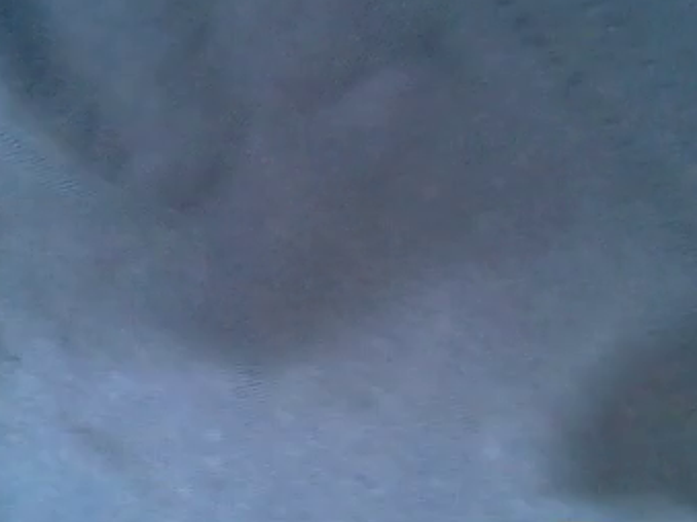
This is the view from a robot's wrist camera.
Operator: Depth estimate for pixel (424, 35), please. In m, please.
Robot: 0.084 m.
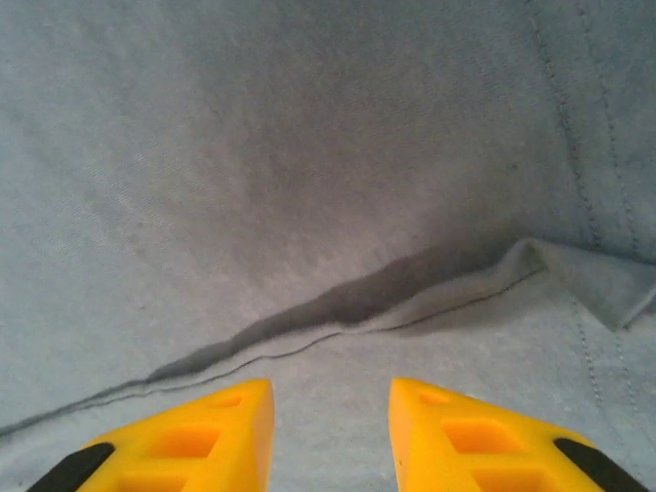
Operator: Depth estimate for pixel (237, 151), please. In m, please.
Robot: 0.096 m.
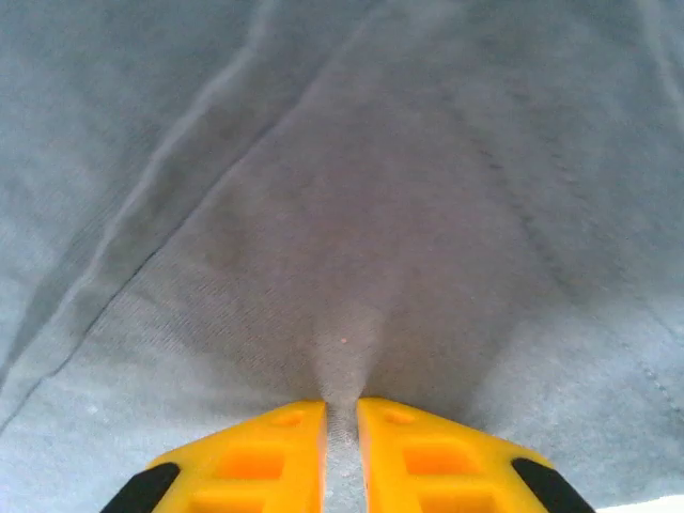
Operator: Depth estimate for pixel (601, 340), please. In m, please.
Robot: 0.073 m.
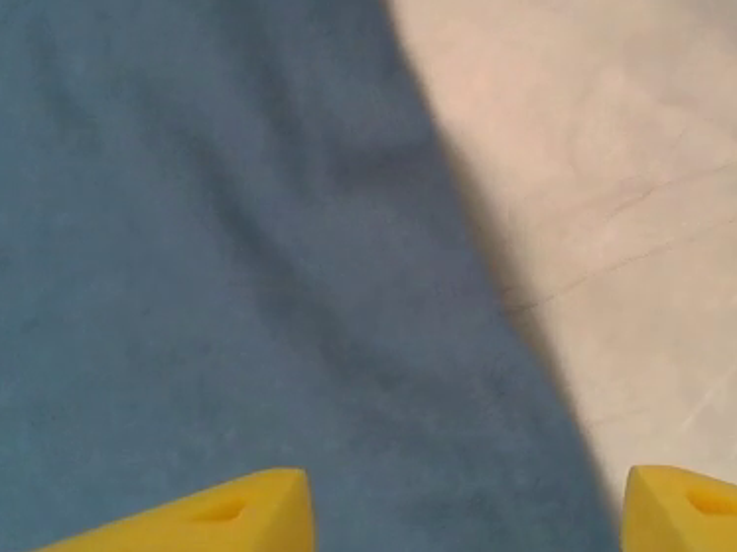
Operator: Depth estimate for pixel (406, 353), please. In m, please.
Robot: 0.173 m.
